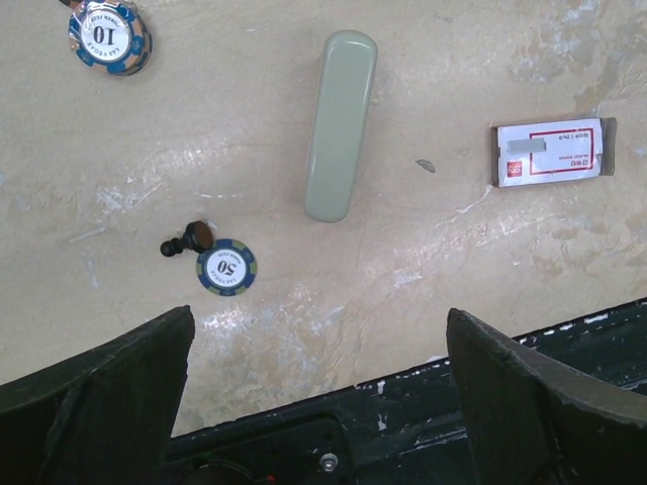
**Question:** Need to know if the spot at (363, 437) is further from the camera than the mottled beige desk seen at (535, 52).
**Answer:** Yes.

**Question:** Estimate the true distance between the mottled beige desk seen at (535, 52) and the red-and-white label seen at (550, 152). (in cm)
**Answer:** 6.5cm.

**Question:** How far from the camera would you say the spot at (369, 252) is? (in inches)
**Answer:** 11.7in.

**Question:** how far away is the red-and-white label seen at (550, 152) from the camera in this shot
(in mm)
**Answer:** 274mm.

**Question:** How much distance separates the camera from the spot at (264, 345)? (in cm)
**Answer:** 31.1cm.

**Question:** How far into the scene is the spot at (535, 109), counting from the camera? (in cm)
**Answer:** 28.0cm.

